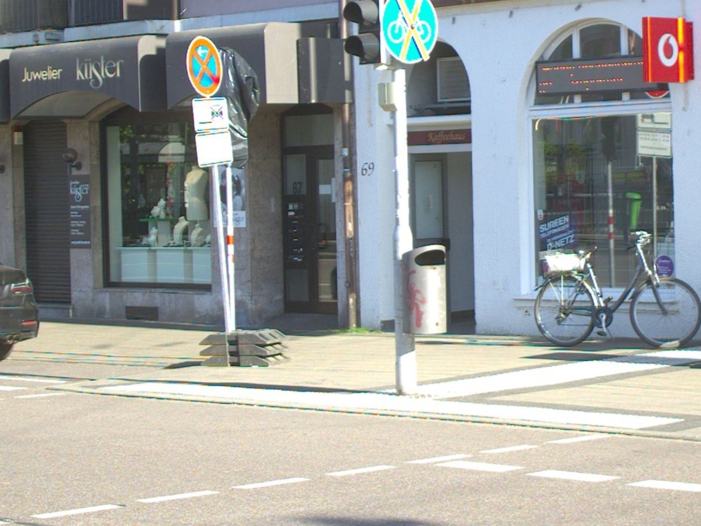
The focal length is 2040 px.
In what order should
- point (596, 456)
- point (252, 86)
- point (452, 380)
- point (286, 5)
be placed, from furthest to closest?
point (286, 5) > point (252, 86) > point (452, 380) > point (596, 456)

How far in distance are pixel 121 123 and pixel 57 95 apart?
127 centimetres

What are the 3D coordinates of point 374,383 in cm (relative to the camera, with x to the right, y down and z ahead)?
(20, 99, 1680)

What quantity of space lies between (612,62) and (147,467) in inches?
436

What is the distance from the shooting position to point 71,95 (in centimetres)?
2715

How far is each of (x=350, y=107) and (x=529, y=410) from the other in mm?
10246

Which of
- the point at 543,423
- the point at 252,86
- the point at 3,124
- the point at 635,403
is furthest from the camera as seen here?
the point at 3,124

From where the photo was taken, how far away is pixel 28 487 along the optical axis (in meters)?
11.2

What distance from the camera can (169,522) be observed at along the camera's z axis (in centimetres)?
986

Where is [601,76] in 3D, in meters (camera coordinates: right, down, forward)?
(2.70, -1.99, 21.91)

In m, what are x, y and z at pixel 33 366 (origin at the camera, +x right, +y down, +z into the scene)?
(-3.09, 1.00, 20.00)

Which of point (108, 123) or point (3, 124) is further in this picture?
point (3, 124)

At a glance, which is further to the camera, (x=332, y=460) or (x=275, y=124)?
(x=275, y=124)

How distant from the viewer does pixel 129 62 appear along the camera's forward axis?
25465 millimetres

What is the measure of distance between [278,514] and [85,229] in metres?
19.0

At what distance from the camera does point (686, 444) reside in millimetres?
12731

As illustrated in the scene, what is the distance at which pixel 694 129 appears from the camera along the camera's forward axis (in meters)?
21.0

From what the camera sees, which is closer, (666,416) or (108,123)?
(666,416)

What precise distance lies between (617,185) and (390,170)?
2738mm

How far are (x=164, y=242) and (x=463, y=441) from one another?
15051 mm

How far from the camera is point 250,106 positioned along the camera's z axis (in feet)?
69.1

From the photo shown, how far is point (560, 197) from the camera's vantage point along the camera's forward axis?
2300 cm

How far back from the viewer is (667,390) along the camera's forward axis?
51.9 feet
